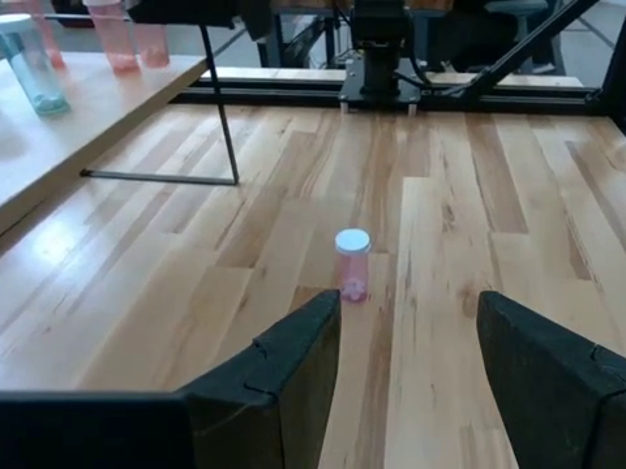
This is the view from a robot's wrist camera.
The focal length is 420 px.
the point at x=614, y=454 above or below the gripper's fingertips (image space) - Below.
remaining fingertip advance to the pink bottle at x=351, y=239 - 212 millimeters.
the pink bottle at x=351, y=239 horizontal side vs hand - Left.
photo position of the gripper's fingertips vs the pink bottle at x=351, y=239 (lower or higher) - Lower.
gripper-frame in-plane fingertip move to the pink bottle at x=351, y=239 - 32 millimeters to the left, 58 millimeters down.
